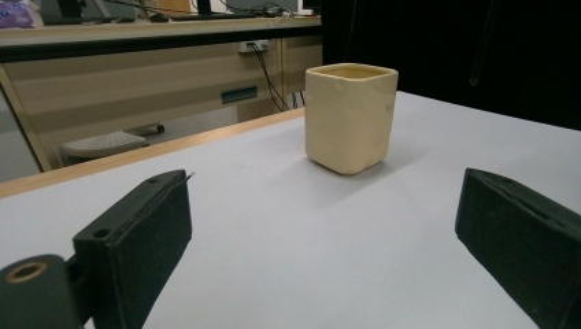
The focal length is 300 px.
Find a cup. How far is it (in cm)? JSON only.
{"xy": [350, 88], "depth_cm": 28.7}
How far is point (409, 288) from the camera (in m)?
0.204
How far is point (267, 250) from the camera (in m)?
0.239
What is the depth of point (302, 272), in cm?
21.9
